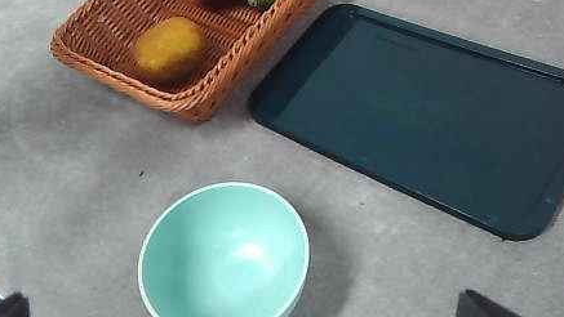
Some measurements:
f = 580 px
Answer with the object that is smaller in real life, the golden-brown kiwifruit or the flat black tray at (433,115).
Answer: The golden-brown kiwifruit
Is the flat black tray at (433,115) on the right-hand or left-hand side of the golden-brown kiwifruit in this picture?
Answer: Right
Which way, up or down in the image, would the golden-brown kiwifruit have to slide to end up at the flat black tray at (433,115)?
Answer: Down
